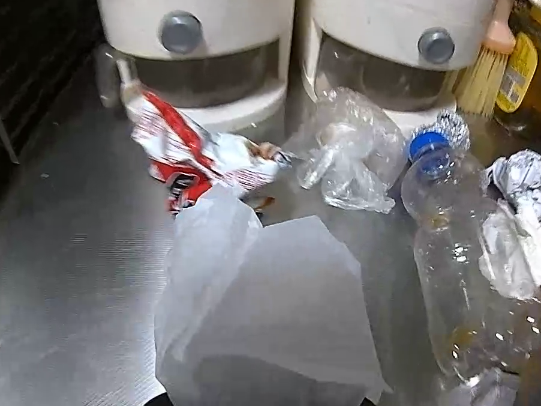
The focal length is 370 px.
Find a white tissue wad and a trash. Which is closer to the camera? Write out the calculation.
White tissue wad: pixel (264, 341), depth ≈ 7.7 cm
Trash: pixel (351, 148), depth ≈ 22.9 cm
Comparison: 7.7 < 22.9
Answer: white tissue wad
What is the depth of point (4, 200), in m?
0.243
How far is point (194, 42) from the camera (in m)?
0.213
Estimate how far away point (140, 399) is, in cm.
16.5
